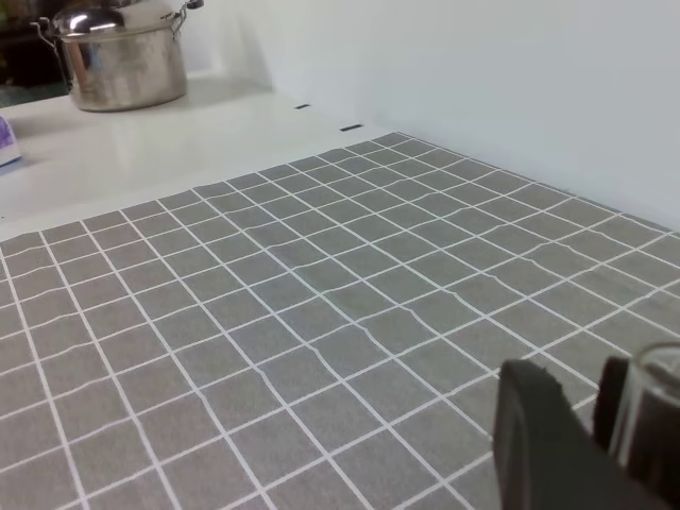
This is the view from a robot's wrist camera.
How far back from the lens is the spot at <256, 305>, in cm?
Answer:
48.1
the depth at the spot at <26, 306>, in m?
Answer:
0.507
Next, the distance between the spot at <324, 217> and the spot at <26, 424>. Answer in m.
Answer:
0.322
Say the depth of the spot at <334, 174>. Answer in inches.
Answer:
28.2
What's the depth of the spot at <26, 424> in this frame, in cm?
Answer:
38.4
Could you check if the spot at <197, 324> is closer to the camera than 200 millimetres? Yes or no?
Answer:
No
